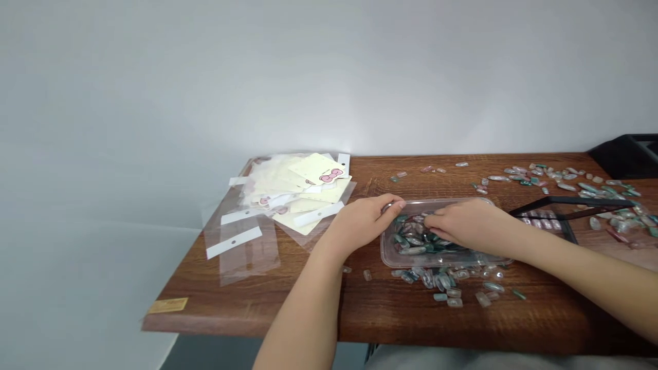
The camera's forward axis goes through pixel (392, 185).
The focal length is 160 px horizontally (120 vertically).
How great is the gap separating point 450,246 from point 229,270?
1.161 feet

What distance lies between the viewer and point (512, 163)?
347mm

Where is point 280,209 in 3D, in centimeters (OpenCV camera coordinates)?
(-21.7, 6.2, 31.7)

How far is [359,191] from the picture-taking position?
1.080 feet

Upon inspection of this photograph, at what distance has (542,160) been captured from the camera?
0.342m

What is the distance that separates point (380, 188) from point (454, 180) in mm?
151

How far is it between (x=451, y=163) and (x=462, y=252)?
226 millimetres

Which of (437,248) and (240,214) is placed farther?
(240,214)

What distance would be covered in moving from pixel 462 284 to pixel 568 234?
0.196 meters

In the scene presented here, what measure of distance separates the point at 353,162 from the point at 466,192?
252 mm

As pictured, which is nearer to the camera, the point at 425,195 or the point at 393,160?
the point at 425,195

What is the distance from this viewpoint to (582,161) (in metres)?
0.335

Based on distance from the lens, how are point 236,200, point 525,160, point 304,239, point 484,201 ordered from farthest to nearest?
point 525,160, point 236,200, point 304,239, point 484,201

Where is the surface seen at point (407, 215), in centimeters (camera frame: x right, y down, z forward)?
(2.7, 7.0, 28.9)

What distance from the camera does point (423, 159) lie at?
0.360 meters

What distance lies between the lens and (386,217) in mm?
219

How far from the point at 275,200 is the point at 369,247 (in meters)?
0.202

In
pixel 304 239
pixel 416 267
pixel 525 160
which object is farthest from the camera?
pixel 525 160

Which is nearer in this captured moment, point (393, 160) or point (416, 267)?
point (416, 267)

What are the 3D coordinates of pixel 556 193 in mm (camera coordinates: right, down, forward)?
(305, 20, 304)

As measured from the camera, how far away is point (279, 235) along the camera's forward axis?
0.948 ft

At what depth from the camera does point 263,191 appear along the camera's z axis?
29.7 centimetres

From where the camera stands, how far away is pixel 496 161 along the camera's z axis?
0.351m
